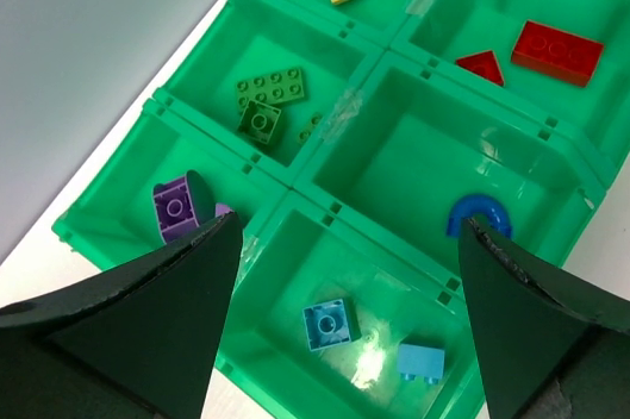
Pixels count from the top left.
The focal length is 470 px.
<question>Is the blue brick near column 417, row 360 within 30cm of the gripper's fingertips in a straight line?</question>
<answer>Yes</answer>
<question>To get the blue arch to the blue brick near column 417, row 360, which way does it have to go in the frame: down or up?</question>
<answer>Down</answer>
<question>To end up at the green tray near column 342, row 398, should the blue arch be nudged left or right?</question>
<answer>Left</answer>
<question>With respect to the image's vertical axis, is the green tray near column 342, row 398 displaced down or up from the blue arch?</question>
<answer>Down</answer>
